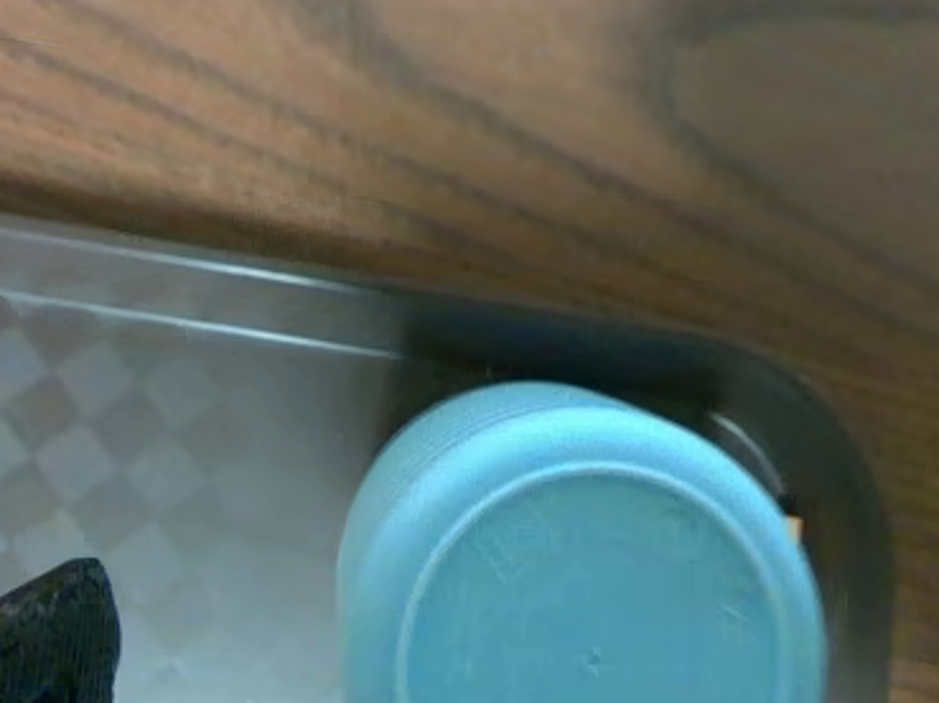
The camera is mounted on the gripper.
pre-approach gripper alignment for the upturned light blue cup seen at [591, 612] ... right: 0.2 inches; up: 0.1 inches
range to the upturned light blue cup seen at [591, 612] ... 3.7 inches
